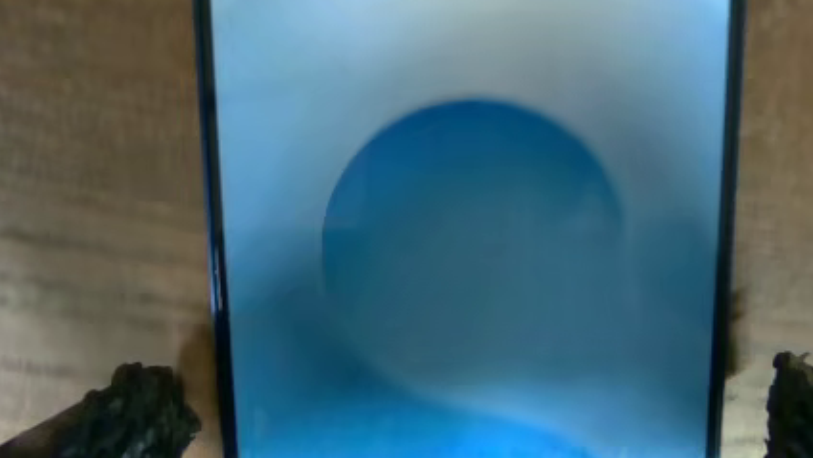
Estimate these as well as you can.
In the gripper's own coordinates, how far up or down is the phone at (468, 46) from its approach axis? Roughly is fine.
5 cm up
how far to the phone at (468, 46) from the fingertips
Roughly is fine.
roughly 5 cm
